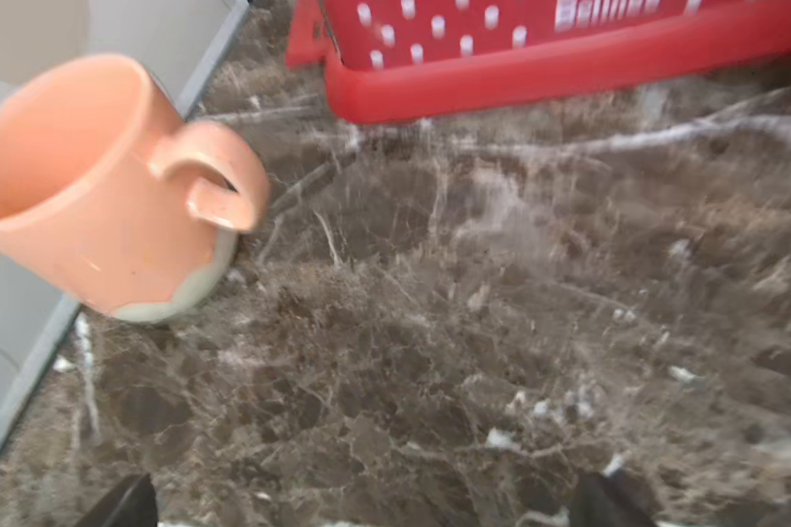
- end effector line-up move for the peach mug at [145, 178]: left: 8.4 cm; up: 2.4 cm
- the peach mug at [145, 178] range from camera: 18.3 cm
